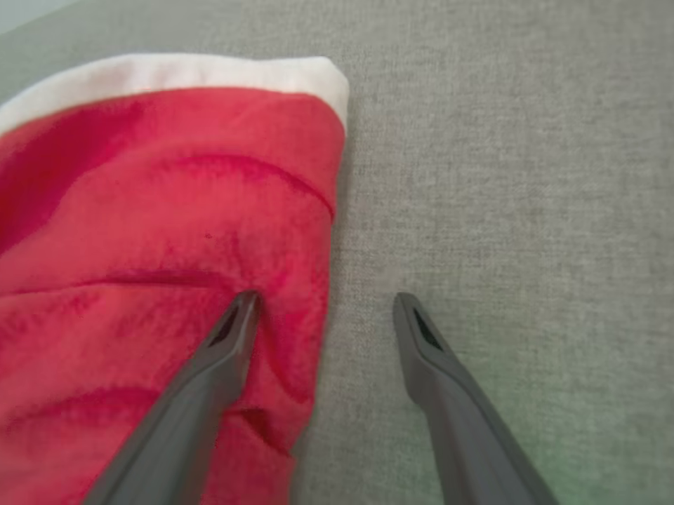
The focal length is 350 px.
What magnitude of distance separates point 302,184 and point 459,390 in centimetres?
6.7

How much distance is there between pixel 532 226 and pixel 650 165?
0.034 meters

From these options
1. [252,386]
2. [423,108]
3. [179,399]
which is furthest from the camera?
[423,108]

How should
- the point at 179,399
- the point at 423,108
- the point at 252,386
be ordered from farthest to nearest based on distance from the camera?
the point at 423,108, the point at 252,386, the point at 179,399

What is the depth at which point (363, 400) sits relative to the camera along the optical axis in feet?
0.302

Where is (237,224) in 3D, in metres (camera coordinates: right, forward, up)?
(-0.028, 0.097, 0.008)

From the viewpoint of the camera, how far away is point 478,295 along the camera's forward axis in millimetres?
92

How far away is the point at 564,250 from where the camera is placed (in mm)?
90

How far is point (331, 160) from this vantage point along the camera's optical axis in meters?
0.104

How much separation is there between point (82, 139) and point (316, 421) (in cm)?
11.0

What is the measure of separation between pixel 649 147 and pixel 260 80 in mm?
108

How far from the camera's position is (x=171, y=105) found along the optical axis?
3.95 inches

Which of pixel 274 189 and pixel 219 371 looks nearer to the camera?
pixel 219 371

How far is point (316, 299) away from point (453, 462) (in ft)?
0.172

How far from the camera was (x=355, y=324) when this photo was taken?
10.0cm

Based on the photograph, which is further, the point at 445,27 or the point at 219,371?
the point at 445,27

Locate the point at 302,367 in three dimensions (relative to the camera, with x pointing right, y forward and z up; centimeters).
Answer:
(-1.0, 9.5, -3.3)

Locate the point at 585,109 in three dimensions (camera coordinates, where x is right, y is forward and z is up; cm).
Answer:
(7.2, 10.2, 4.2)

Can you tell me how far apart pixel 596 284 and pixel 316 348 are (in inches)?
2.92

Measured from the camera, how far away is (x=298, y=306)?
0.315ft

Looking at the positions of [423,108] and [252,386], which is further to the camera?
[423,108]

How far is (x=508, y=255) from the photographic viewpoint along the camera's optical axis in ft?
0.307

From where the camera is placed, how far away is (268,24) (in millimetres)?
167
